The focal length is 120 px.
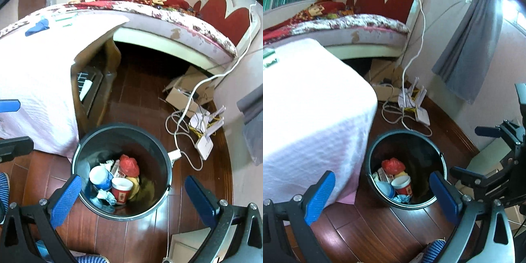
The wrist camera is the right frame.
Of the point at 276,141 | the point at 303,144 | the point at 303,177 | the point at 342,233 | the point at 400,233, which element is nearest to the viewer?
the point at 276,141

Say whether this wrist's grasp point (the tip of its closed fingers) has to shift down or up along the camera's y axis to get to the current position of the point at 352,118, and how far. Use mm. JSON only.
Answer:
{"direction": "up", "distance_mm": 57}

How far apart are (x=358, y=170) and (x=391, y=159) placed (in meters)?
0.221

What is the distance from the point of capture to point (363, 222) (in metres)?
0.376

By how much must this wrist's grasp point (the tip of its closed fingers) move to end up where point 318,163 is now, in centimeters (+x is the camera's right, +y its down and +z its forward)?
(-8.8, 0.1, 1.2)

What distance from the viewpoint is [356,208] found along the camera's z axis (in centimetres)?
40.3

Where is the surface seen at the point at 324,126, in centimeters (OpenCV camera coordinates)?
(-7.0, -0.6, 11.1)

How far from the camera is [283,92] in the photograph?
0.104 metres

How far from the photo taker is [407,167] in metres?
0.512

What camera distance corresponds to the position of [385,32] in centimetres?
61.8

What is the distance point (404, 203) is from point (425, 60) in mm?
921

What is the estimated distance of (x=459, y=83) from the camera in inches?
21.32

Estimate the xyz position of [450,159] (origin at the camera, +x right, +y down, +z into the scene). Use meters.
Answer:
(0.357, 0.171, 0.710)

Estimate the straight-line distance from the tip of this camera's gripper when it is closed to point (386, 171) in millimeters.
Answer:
370

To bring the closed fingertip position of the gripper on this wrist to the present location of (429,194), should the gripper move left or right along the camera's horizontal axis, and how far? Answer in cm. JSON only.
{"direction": "right", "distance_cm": 12.4}

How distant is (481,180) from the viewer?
109mm

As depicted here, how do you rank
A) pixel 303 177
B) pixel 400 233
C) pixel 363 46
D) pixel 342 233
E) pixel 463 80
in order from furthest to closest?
pixel 363 46
pixel 463 80
pixel 400 233
pixel 342 233
pixel 303 177

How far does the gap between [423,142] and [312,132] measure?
0.355 m

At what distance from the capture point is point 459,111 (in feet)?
2.573

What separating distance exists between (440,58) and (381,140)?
564mm

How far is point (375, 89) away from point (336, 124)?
0.701m

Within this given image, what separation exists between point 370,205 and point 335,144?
0.408 metres

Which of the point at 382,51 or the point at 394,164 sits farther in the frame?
the point at 382,51

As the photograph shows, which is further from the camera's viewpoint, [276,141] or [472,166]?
[472,166]

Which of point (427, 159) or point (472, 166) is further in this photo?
point (472, 166)

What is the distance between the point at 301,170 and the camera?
0.405 ft

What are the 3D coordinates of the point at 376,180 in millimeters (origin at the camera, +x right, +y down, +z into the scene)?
(-70, 197, 466)
